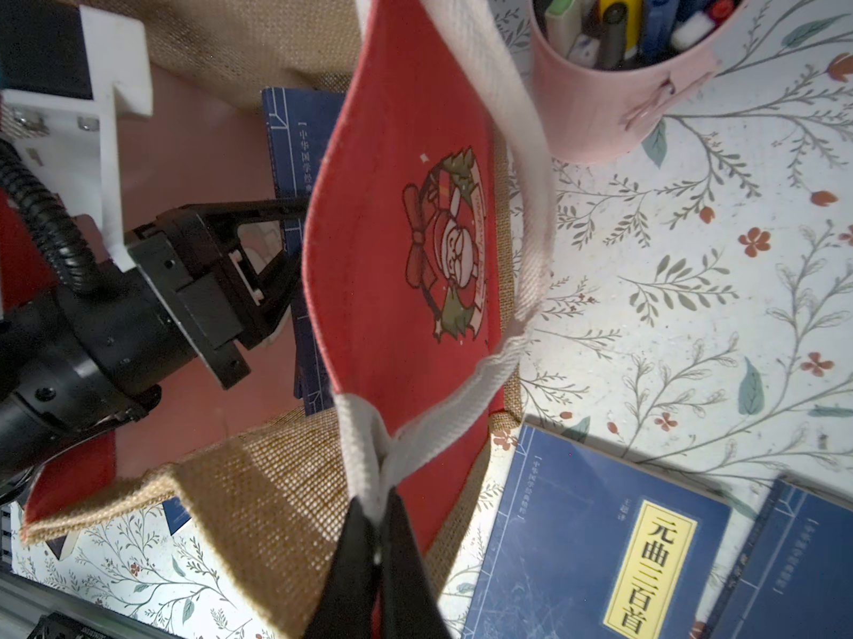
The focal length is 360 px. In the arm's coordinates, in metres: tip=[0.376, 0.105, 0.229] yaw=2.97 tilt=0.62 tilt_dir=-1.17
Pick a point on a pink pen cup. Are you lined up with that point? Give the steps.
Pink pen cup: at (601, 109)
Where the gripper would land if lowered straight down: (479, 390)
Offset right in the image ~ 0.076 m
Offset up in the image ~ 0.158 m
Image right, in the arm's axes = (cos(yaw), sin(yaw)) = (cos(2.97), sin(2.97)) = (-0.985, 0.171)
Image up, in the arm's axes = (-sin(yaw), cos(yaw)) = (-0.171, -0.985)
Move = offset right * image right + offset up * image up = 0.076 * (-0.985, 0.171) + 0.158 * (-0.171, -0.985) = (-0.102, -0.143) m
Target = tip + move = (0.376, 0.105) + (-0.102, -0.143) = (0.274, -0.038) m
Length of the move = sqrt((-0.102)**2 + (-0.143)**2) = 0.176 m
Lined up (within 0.02 m)? 0.176 >= 0.02, so no
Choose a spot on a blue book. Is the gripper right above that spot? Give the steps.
Blue book: at (605, 540)
Where the gripper would land if lowered straight down: (479, 390)
Offset right in the image ~ 0.090 m
Offset up in the image ~ -0.095 m
Image right, in the arm's axes = (cos(yaw), sin(yaw)) = (cos(2.97), sin(2.97)) = (-0.985, 0.171)
Image up, in the arm's axes = (-sin(yaw), cos(yaw)) = (-0.171, -0.985)
Move = offset right * image right + offset up * image up = 0.090 * (-0.985, 0.171) + (-0.095) * (-0.171, -0.985) = (-0.072, 0.109) m
Target = tip + move = (0.376, 0.105) + (-0.072, 0.109) = (0.304, 0.214) m
Length of the move = sqrt((-0.072)**2 + 0.109**2) = 0.131 m
Lined up (within 0.02 m)? 0.131 >= 0.02, so no
